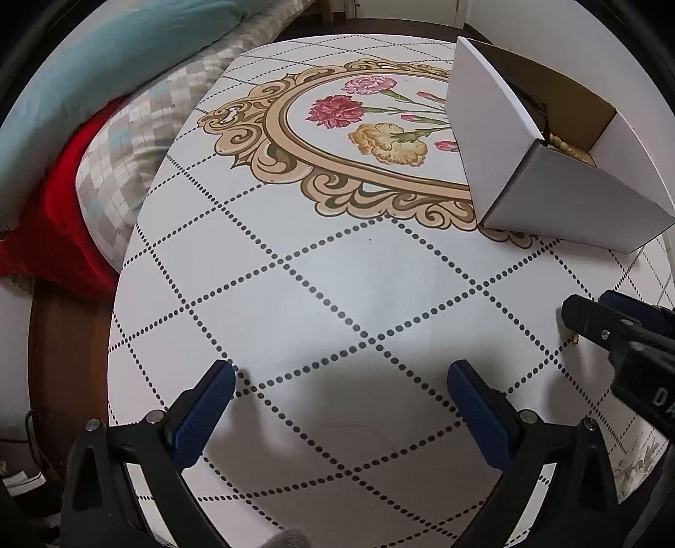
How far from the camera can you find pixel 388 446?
0.345 ft

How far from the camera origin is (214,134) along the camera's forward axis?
0.177 m

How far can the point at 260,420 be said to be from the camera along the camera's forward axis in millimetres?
113

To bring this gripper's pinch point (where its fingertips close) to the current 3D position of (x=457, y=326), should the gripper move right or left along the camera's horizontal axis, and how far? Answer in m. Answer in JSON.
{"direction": "right", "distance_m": 0.059}

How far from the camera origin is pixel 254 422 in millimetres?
113

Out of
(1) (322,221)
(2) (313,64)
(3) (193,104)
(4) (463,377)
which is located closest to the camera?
(4) (463,377)

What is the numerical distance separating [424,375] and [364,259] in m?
0.065

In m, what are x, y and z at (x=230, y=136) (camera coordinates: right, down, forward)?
(-0.090, -0.122, 0.173)

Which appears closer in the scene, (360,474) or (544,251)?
(360,474)

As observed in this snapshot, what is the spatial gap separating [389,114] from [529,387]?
206 millimetres

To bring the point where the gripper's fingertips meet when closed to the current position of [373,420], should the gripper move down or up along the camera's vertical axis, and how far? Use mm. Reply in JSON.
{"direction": "down", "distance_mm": 28}

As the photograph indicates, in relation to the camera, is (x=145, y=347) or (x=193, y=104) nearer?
(x=145, y=347)

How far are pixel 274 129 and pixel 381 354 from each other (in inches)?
6.89

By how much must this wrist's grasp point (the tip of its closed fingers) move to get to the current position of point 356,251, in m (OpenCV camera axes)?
(0.009, -0.053, 0.003)

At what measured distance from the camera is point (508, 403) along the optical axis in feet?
0.233

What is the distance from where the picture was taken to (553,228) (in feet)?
0.378

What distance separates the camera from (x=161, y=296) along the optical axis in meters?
0.137

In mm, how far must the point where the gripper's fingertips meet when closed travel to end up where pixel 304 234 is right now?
67

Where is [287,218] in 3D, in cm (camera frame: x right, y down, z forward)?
(-3.0, -3.9, 14.3)

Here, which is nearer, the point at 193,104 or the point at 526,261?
the point at 526,261

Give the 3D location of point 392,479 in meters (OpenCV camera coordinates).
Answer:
(0.026, 0.095, 0.099)

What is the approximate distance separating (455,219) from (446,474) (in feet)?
0.456

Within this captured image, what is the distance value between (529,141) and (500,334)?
0.094m

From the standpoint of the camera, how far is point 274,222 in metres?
0.143

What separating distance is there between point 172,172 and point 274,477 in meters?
0.230

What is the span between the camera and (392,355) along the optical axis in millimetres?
117

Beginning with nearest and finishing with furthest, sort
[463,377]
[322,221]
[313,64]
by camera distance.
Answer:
[463,377]
[322,221]
[313,64]
